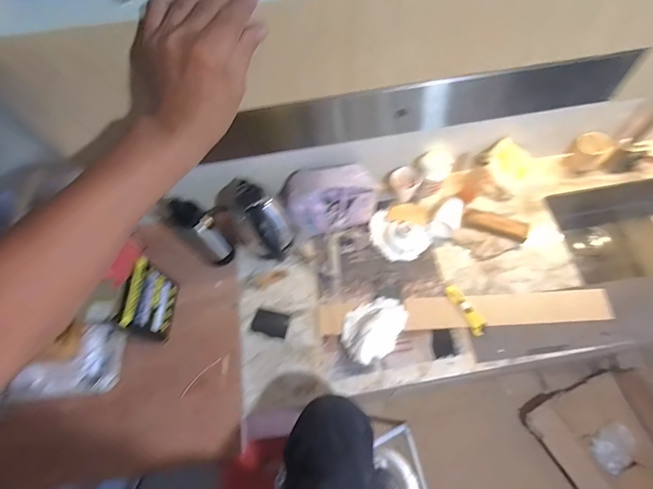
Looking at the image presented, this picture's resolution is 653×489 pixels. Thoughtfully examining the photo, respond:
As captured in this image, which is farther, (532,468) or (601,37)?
(532,468)

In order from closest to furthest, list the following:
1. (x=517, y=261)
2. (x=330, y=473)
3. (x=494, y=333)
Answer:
(x=330, y=473) < (x=494, y=333) < (x=517, y=261)

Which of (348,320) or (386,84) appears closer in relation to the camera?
(386,84)

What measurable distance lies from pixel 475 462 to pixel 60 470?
146.6cm

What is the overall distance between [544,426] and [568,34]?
158.8cm

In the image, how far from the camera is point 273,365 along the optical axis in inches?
36.81

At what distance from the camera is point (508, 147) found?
0.986 m

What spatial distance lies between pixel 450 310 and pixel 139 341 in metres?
0.795

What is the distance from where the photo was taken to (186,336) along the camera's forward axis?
977mm

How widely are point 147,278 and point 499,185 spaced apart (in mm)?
945

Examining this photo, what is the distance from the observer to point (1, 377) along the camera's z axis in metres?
0.285

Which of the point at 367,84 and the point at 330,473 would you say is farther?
the point at 330,473

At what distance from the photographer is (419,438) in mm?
1666

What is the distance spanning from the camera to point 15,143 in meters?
0.792

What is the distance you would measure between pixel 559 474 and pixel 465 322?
102.4 cm

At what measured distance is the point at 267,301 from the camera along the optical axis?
39.38 inches

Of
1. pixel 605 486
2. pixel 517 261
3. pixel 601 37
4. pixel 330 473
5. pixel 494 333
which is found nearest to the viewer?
pixel 601 37

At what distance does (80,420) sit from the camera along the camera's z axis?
0.960m

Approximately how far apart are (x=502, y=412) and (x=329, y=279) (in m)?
1.146

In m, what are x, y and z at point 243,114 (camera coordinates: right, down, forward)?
(-0.090, -0.144, 0.418)

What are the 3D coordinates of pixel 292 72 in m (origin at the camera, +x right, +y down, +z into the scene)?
(-0.033, -0.177, 0.386)

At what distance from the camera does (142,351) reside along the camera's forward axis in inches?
38.29

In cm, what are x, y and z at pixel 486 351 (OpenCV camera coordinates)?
(39.7, 26.4, 88.6)
